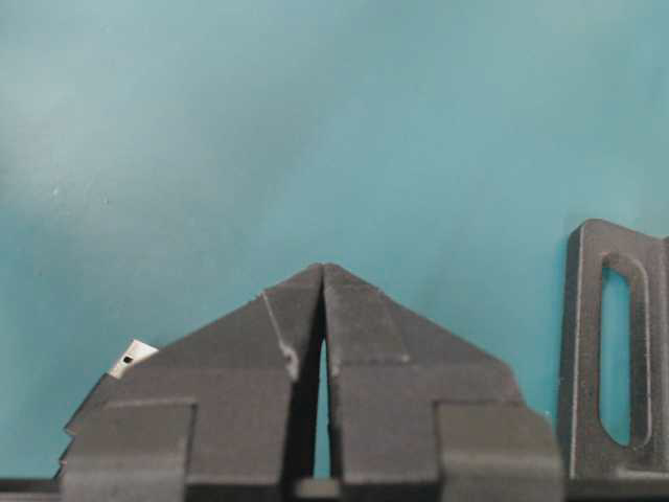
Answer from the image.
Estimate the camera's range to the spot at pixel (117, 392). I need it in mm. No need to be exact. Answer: About 84 millimetres
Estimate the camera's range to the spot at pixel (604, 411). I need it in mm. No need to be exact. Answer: About 79 millimetres
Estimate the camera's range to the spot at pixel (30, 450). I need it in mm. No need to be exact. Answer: About 77 millimetres
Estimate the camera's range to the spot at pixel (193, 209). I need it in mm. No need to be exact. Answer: About 226 millimetres
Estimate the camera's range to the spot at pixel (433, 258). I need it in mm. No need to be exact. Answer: About 239 millimetres
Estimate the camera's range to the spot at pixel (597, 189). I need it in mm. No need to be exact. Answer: About 278 millimetres
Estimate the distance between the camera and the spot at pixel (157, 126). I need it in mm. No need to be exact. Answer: About 242 millimetres
